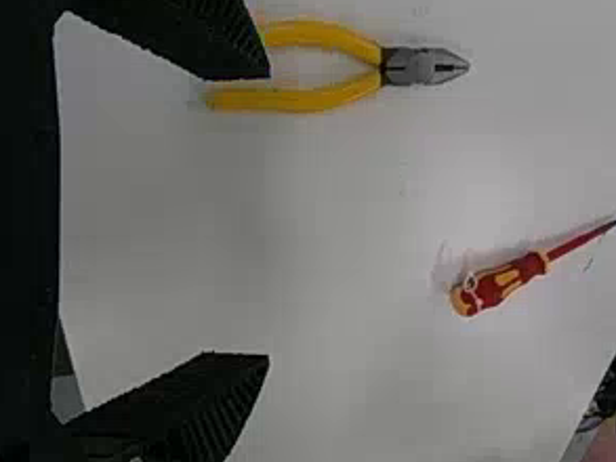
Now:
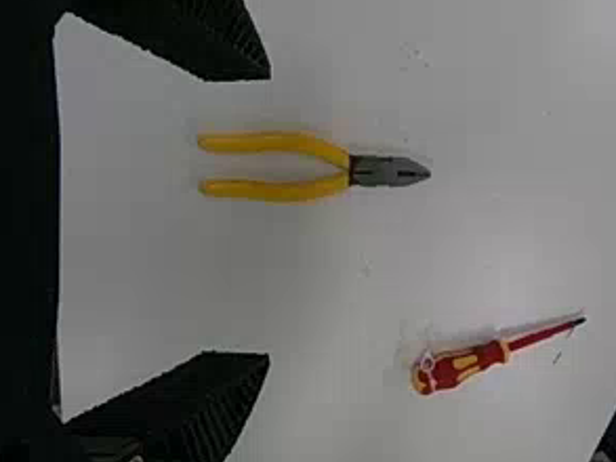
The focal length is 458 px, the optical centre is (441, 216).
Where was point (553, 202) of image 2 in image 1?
[593, 94]
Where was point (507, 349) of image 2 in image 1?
[547, 259]
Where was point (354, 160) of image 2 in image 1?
[386, 54]
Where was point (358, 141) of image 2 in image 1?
[386, 31]
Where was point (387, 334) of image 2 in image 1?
[425, 258]
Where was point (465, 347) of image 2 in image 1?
[504, 263]
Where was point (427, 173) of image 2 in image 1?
[466, 66]
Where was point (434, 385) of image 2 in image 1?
[479, 304]
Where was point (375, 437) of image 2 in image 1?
[415, 365]
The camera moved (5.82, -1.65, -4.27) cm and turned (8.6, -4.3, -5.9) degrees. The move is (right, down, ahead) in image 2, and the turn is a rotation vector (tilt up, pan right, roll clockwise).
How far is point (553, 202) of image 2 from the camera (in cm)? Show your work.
Same point in image 1: (593, 94)
Lens distortion: small
Without the rotation = (593, 94) rotated by (-8.6, 4.3, 5.9) degrees = (636, 181)
Disparity in x = 636 − 553 = 83 px
Pixels from centre = 636 − 441 = 195 px
Depth = (focal length × move right − pixels from centre × move ahead) ÷ disparity = (458 × 5.82 − 195 × (-4.27)) ÷ 83 = (2665.56 − (-832.65)) ÷ 83 = 3498.21 ÷ 83 = 42.1 cm
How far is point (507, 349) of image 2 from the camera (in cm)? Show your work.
Same point in image 1: (547, 259)
Lens distortion: small
Without the rotation = (547, 259) rotated by (-8.6, 4.3, 5.9) degrees = (579, 345)
Disparity in x = 579 − 507 = 72 px
Pixels from centre = 579 − 441 = 138 px
Depth = (focal length × move right − pixels from centre × move ahead) ÷ disparity = (458 × 5.82 − 138 × (-4.27)) ÷ 72 = (2665.56 − (-589.26)) ÷ 72 = 3254.82 ÷ 72 = 45.2 cm
